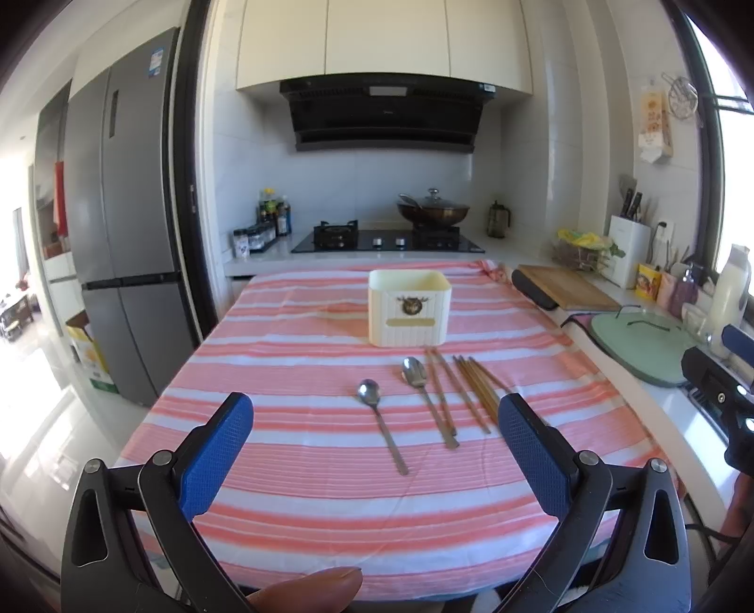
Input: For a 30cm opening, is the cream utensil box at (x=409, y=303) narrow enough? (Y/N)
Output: Y
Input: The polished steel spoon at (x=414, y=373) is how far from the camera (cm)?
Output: ~48.2cm
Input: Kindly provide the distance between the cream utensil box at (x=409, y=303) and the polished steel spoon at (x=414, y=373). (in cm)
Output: ~13.3cm
